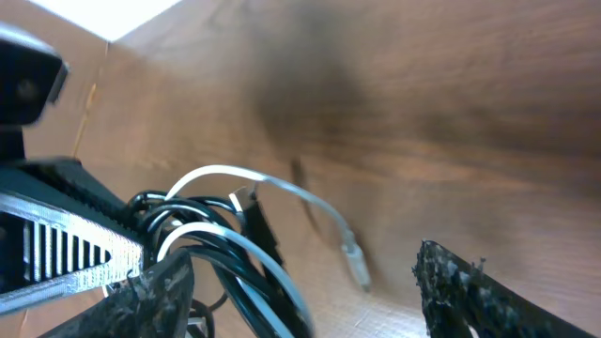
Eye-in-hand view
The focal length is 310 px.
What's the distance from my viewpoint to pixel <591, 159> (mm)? 173 millimeters
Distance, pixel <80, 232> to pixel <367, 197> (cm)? 19.6 centimeters
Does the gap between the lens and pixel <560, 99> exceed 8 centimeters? Yep
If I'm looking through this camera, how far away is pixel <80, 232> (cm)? 12.2 centimeters
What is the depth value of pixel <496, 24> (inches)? 8.7 inches
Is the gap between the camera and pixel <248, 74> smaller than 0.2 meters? Nope
